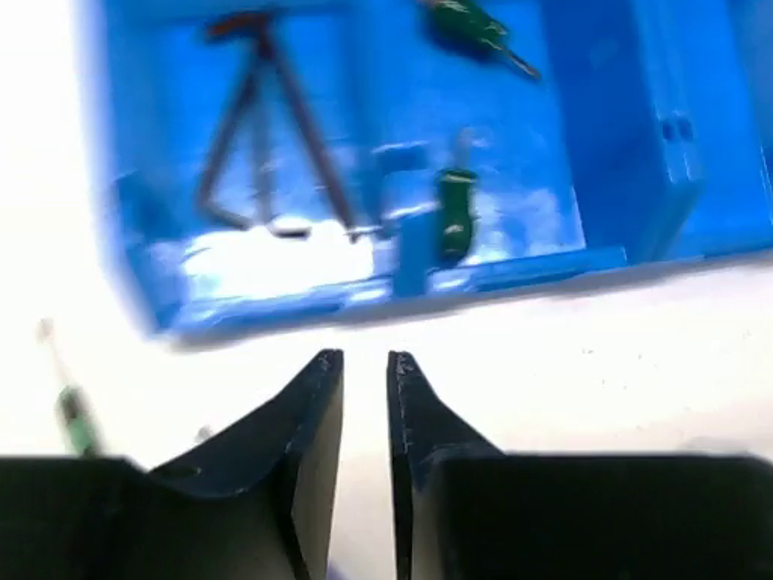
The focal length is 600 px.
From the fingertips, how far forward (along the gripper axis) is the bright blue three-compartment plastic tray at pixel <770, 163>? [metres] 0.272
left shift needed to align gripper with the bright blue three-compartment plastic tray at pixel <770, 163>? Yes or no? No.
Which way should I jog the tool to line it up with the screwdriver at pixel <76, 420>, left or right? left
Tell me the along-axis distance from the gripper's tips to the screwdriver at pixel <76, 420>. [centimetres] 9.3
